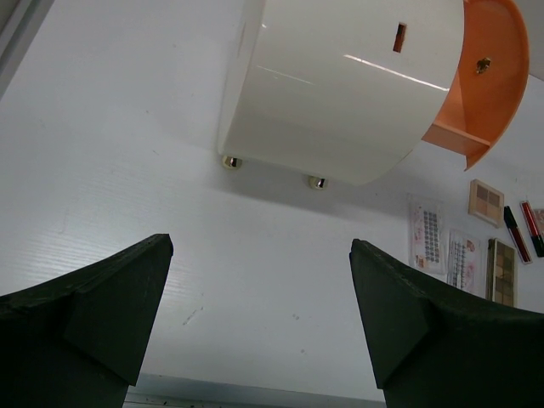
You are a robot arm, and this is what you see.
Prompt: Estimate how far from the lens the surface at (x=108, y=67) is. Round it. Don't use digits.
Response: forty-three centimetres

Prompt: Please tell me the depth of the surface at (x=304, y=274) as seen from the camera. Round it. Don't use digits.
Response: forty-three centimetres

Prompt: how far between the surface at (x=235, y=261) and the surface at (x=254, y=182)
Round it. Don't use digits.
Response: eleven centimetres

